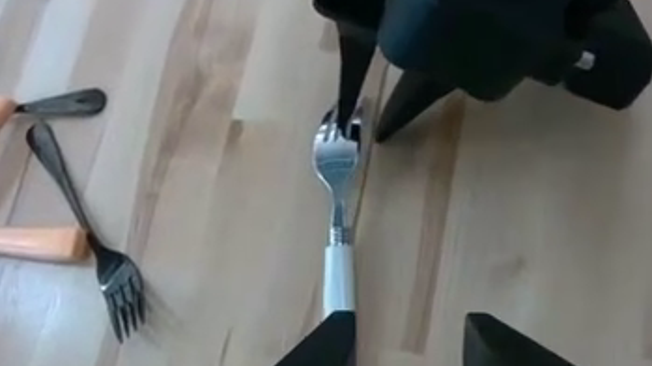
Q: lateral offset of the white-handled fork at (337,264) from the end effector's fingertips. [inches] -> Left 0.8 inches
gripper to the black fork at (88,236): go left or go right? -> Left
Along the line the hand is pointing, how far ahead of the fingertips does the white-handled fork at (337,264) lie, in inches? -> Roughly 6.6 inches
how far forward along the approach axis is the black fork at (88,236) relative to the finger tips
[inches] -> Roughly 8.9 inches
